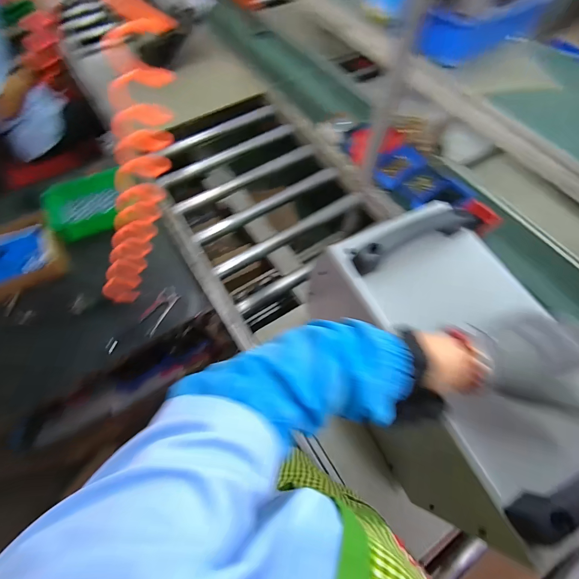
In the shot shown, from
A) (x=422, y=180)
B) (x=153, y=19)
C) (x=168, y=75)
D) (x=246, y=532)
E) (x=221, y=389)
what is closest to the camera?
(x=246, y=532)

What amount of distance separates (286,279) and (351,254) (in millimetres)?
443

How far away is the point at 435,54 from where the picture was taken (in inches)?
27.45

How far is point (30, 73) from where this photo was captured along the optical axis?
1311mm

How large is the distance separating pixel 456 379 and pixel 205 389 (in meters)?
0.232

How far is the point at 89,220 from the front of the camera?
0.931 m

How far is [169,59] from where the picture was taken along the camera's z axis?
4.666 ft

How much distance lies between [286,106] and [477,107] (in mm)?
858

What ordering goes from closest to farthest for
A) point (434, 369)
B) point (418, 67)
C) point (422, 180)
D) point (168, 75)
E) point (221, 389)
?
1. point (221, 389)
2. point (434, 369)
3. point (418, 67)
4. point (422, 180)
5. point (168, 75)

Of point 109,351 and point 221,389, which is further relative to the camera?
point 109,351

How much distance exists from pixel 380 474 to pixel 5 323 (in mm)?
1036

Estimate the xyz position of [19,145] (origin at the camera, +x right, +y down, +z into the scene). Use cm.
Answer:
(-127.5, -68.1, 140.2)

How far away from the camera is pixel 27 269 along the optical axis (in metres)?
0.825

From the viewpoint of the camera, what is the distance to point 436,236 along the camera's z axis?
1.559 feet

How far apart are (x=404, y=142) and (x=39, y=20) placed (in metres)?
1.367

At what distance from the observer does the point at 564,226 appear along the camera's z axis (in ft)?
3.659

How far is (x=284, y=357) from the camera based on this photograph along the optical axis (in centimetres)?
26.8

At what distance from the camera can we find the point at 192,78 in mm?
1540

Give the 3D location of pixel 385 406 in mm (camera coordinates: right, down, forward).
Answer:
(91, 110, 280)

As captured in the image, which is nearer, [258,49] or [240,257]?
[240,257]

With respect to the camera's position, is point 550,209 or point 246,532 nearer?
point 246,532

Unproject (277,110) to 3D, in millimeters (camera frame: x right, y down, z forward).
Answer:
(-51, -772, 1278)

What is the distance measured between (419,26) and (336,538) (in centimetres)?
94.8
